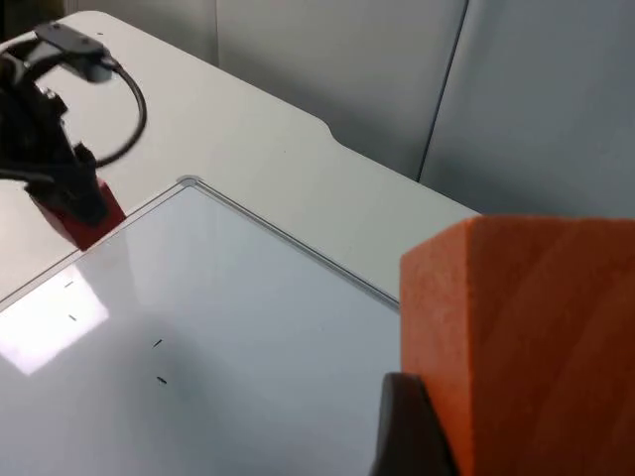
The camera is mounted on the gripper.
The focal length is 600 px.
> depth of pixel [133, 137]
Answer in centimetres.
Around 78.8 cm
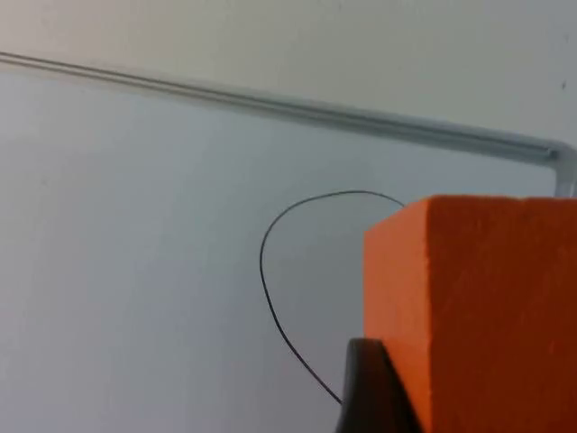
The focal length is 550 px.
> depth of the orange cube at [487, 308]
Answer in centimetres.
Around 8.6 cm
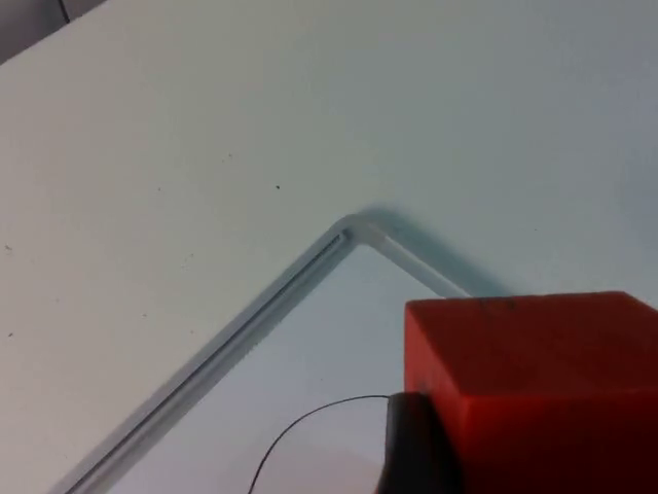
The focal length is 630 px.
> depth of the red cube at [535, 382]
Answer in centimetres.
Around 10.5 cm
